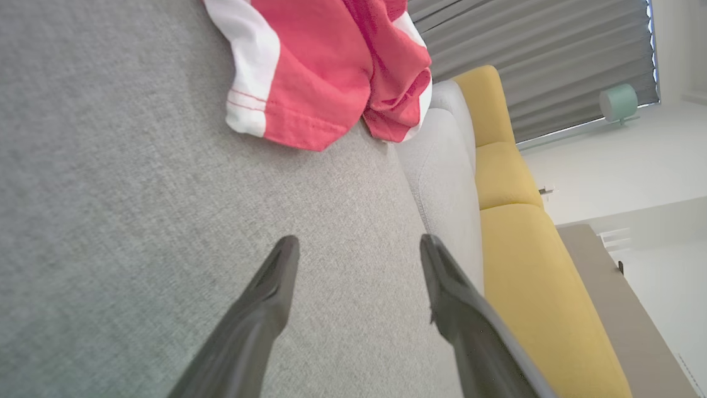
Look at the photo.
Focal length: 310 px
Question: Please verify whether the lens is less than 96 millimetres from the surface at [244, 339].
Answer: Yes

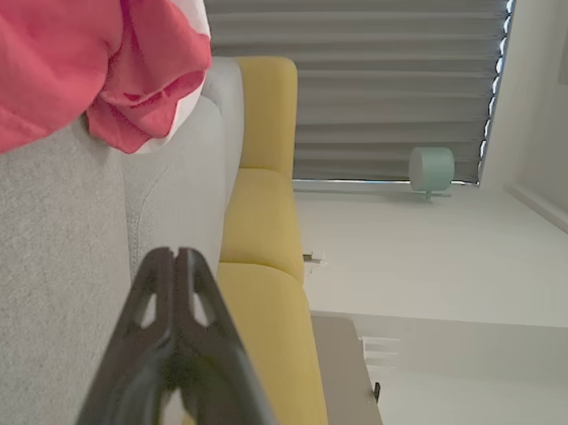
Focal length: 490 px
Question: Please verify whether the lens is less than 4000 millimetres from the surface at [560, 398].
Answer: Yes

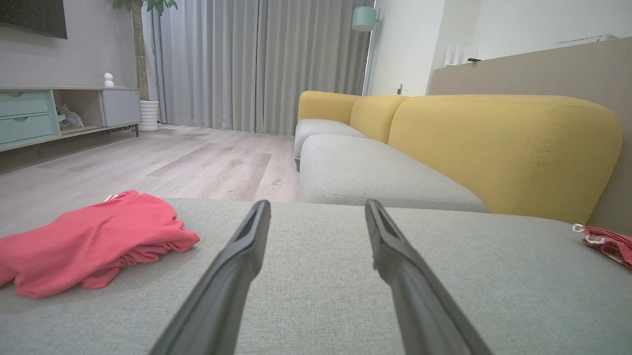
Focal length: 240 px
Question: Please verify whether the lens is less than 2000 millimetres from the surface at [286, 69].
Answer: No

